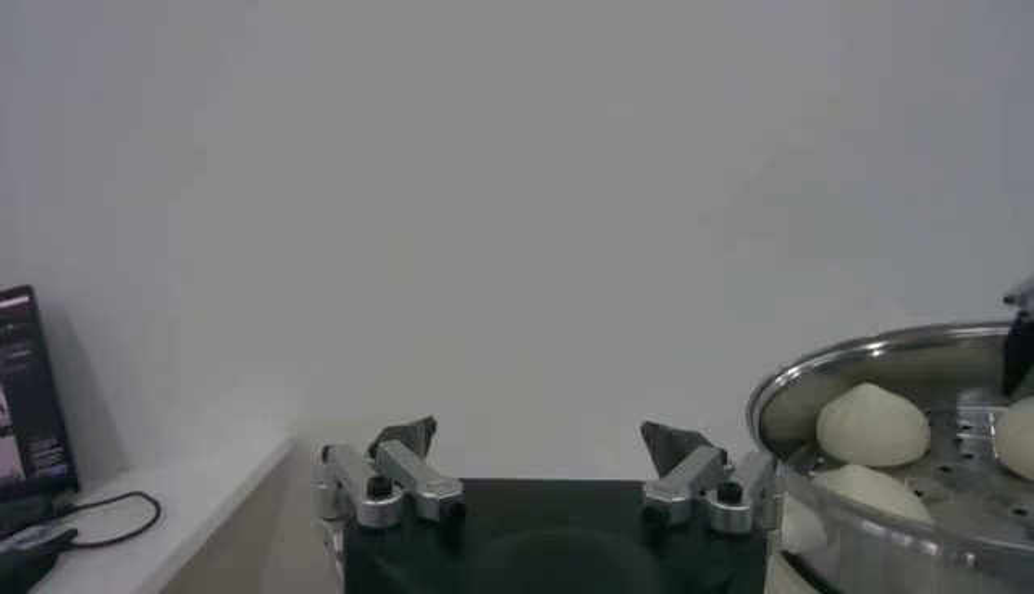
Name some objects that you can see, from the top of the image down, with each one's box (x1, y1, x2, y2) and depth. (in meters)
black monitor: [0, 286, 79, 502]; 0.622 m
metal steamer pot: [746, 323, 1034, 594]; 0.243 m
white steamed bun: [816, 384, 931, 466]; 0.404 m
white steamed bun: [813, 465, 932, 523]; 0.317 m

